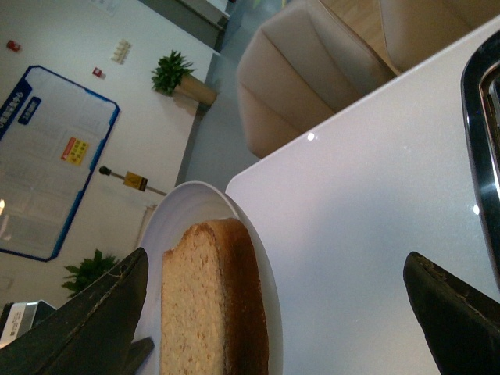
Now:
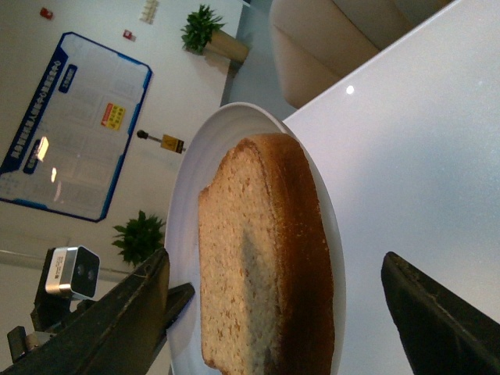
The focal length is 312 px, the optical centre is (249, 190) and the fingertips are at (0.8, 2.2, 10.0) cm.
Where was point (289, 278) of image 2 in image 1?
[234, 346]
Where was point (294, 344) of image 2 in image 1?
out of view
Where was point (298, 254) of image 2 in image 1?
[242, 326]
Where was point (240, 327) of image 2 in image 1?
out of view
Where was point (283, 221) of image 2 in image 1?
[232, 299]
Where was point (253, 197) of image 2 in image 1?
[210, 274]
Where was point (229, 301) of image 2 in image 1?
[187, 360]
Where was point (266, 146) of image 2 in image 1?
[221, 234]
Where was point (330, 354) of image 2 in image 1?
out of view
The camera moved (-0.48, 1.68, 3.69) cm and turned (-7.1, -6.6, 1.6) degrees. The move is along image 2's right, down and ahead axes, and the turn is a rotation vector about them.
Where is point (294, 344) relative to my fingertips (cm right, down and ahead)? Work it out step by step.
Match in image 1: out of view, so can't triangulate
Depth ~ 9.7 cm
Right of the camera = (x - centre x) * depth / focal length = (294 - 249) * 9.7 / 312 = 1.4 cm
Down from the camera = (y - centre y) * depth / focal length = (344 - 190) * 9.7 / 312 = 4.8 cm
Offset = (right, down, depth) - fingertips = (1.4, 4.8, 9.7) - (0.8, 2.2, 10.0) = (0.6, 2.6, -0.3) cm
If I closed now, would that point be between the fingertips? no
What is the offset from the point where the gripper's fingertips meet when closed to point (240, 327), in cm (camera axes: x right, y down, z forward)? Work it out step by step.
Match in image 1: out of view, so can't triangulate
Depth ~ 13.5 cm
Right of the camera = (x - centre x) * depth / focal length = (240 - 249) * 13.5 / 312 = -0.4 cm
Down from the camera = (y - centre y) * depth / focal length = (327 - 190) * 13.5 / 312 = 5.9 cm
Offset = (right, down, depth) - fingertips = (-0.4, 5.9, 13.5) - (0.8, 2.2, 10.0) = (-1.2, 3.7, 3.5) cm
If I closed now, would that point be between the fingertips? no
